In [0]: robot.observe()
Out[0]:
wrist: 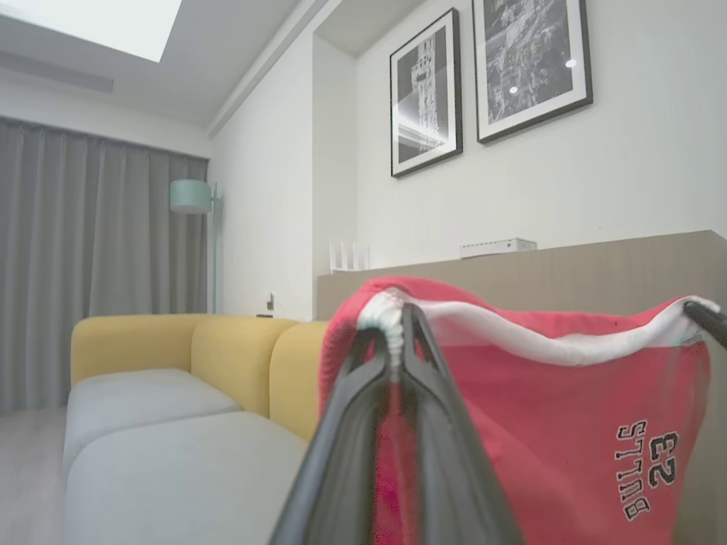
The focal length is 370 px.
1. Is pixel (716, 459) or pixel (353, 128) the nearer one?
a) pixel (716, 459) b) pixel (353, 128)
a)
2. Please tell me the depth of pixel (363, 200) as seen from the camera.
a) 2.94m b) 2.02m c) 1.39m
b)
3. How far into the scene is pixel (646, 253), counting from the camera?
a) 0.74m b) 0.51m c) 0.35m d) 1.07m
a)
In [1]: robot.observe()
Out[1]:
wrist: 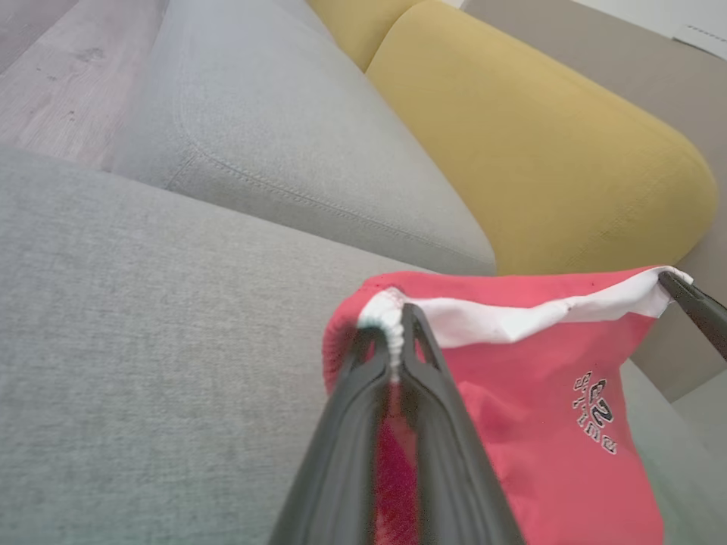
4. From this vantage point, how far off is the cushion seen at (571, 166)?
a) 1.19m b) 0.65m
b)
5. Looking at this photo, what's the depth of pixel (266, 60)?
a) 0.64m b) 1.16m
a)
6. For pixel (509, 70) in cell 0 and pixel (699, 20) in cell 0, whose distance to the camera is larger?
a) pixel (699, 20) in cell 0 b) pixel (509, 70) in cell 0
b)
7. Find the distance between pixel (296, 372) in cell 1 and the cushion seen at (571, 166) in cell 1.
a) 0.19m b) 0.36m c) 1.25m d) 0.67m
d)
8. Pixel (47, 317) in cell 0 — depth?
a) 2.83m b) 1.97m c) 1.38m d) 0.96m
a)
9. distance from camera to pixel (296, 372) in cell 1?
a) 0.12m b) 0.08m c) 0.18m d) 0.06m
c)
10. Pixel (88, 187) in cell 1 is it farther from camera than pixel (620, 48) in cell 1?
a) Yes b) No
b)
